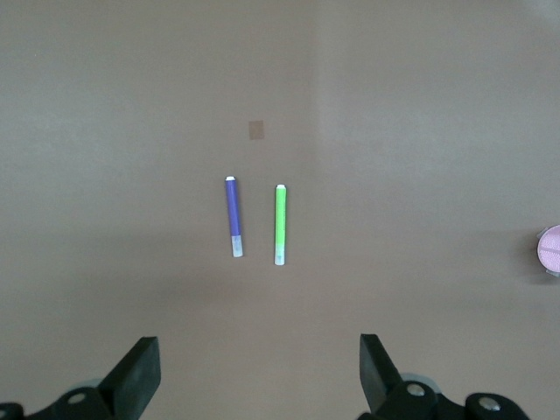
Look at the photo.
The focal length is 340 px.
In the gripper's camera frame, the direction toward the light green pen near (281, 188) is up.
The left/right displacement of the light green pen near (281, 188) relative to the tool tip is 0.7 cm right.
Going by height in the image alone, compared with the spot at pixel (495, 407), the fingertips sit higher.
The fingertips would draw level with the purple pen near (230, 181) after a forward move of 39.4 cm.
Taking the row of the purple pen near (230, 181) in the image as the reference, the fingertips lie below it.
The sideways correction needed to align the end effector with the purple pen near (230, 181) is 7.5 cm left.
